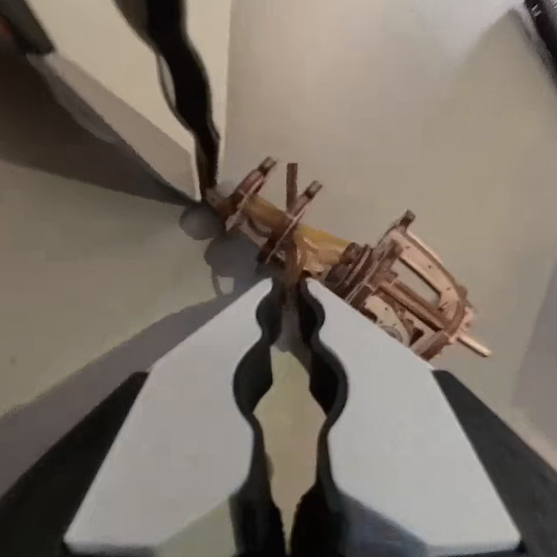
Operator: Please report the distance between the lens and point 468,95.
Robot: 0.270 m
Operator: Please report the distance between the lens and point 239,210.
Robot: 0.157 m
Operator: Please report the distance between the lens and point 425,143.
Robot: 0.240 m
Operator: Please report the distance between the lens and point 116,430.
Robot: 0.080 m
Operator: Please report the distance between the lens and point 158,533.
Robot: 0.062 m
Operator: Please report the distance between the lens and point 184,530.
Robot: 0.062 m
Operator: depth of point 76,84
Robot: 0.120 m
